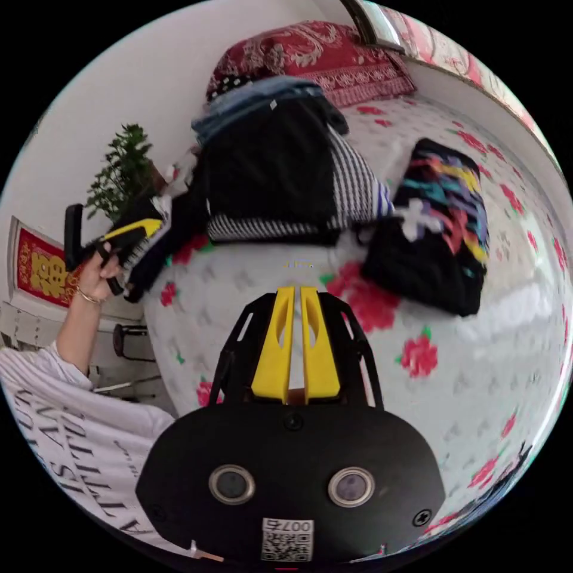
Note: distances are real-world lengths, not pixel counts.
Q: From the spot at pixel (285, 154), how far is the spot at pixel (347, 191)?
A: 132 millimetres.
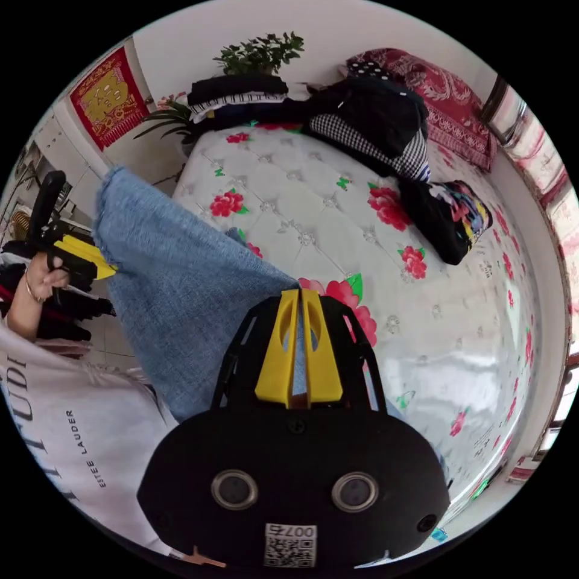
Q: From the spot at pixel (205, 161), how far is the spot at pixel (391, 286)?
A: 651 millimetres.
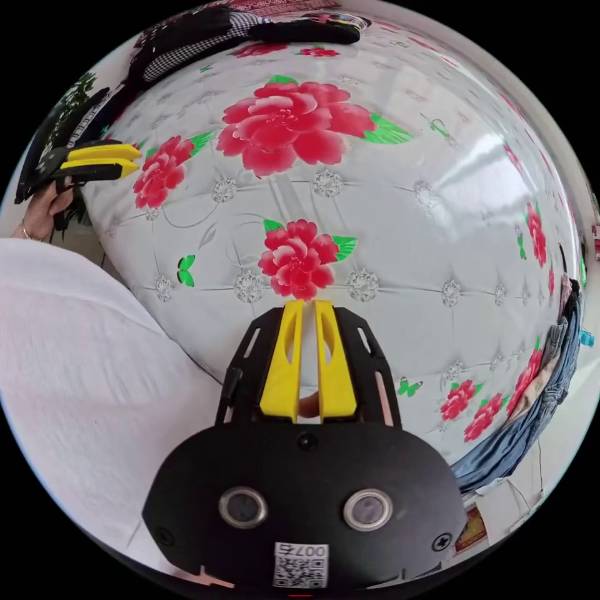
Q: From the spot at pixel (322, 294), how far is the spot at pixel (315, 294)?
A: 5 millimetres.
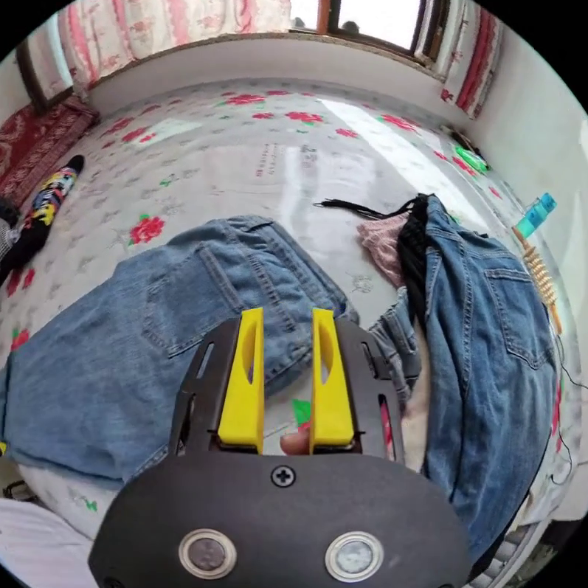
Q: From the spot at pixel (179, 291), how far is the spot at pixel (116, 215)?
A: 376 millimetres.
